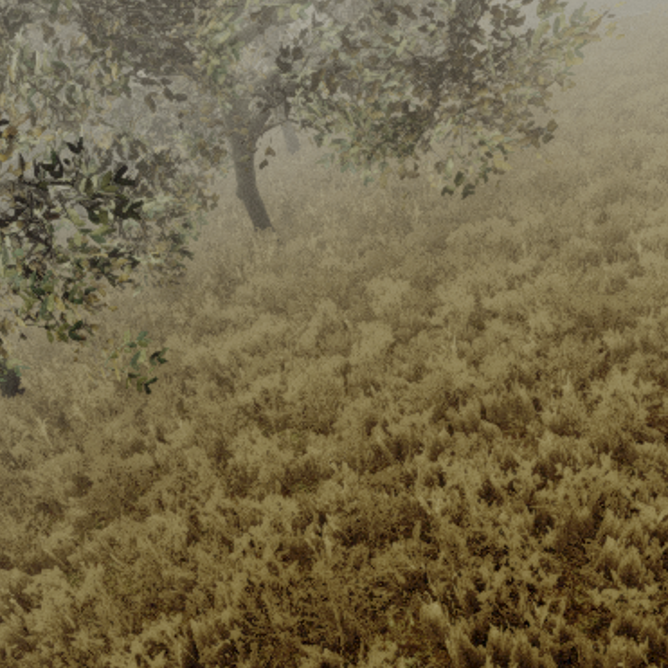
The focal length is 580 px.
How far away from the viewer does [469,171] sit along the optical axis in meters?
8.72

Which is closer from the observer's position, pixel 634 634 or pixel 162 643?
pixel 634 634

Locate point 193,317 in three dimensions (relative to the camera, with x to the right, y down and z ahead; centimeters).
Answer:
(-237, -23, 956)

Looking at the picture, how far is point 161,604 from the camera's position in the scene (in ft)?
15.9

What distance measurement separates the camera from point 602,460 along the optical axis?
4.33 meters

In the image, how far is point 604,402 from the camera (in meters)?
5.08

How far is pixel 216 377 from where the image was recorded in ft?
27.0

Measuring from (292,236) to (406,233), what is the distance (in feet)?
9.52

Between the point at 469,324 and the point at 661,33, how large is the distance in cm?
1530

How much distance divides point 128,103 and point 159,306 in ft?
23.6

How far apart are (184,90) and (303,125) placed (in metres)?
6.50

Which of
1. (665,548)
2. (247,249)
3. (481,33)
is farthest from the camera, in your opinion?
(247,249)

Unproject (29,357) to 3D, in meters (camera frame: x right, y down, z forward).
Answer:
(-5.48, 0.43, 9.93)

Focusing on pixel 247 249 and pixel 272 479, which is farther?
pixel 247 249

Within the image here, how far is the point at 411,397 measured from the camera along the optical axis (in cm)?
579

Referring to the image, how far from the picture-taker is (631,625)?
11.7 ft

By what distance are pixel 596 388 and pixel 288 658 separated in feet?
11.3

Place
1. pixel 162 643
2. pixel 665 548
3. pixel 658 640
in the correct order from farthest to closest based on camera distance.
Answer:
pixel 162 643, pixel 665 548, pixel 658 640

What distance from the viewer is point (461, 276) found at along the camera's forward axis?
7.76m

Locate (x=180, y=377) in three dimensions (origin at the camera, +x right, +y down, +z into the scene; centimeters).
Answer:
(-227, 66, 829)

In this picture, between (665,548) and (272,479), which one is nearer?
(665,548)

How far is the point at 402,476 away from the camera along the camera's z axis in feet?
16.7

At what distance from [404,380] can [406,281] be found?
1991 millimetres
